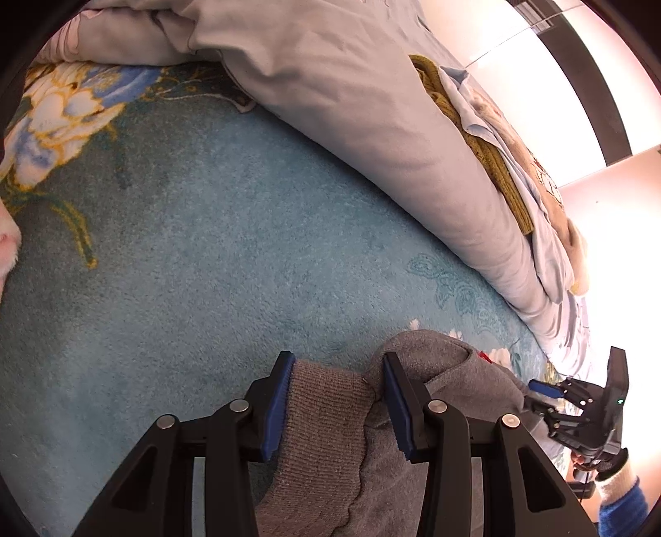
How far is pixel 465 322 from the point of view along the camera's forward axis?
0.22 metres

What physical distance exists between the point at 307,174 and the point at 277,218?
0.04m

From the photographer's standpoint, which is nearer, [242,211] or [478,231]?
[242,211]

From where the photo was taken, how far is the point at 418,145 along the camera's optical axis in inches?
5.89

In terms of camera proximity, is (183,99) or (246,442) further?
(183,99)

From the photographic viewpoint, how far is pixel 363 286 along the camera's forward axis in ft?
0.56

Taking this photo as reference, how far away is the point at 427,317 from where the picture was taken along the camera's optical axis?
0.647 feet

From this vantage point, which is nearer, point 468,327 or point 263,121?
point 263,121

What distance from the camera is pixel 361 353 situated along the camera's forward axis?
15.8cm

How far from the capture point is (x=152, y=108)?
4.39 inches

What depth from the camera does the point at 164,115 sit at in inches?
4.58

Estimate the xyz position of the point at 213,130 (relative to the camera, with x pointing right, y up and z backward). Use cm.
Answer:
(-8.1, 10.9, -13.4)

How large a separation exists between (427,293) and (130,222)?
0.22 metres

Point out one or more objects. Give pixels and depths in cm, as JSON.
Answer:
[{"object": "garment", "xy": [455, 384], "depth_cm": 13.3}, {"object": "blanket", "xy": [207, 248], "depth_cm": 12.3}, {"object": "rolled pale blue duvet", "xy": [351, 124], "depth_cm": 13.6}, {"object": "mustard knit", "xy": [473, 140], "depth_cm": 23.1}]

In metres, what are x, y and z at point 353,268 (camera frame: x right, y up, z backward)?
(0.014, 0.015, -0.168)

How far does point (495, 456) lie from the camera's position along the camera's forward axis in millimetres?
55

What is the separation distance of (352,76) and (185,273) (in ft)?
0.50

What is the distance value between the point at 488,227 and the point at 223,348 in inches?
9.01
